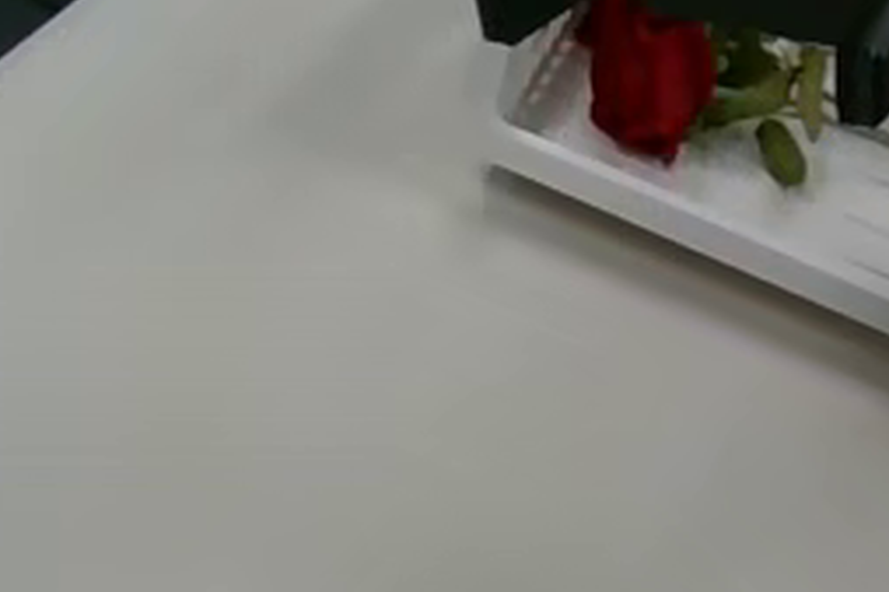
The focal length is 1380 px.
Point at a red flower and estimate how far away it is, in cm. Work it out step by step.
Pixel: (649, 82)
Opposite edges: (594, 54), (701, 106)
Span in pixels = √((701 − 594)² + (106 − 54)²) = 119 px
Physical span ≈ 7.4 cm
Depth = focal length × physical span / span in pixels = 1380 × 7.4 / 119 = 85.8 cm
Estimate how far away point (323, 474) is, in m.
0.591
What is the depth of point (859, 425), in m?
0.731
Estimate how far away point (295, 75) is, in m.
0.784
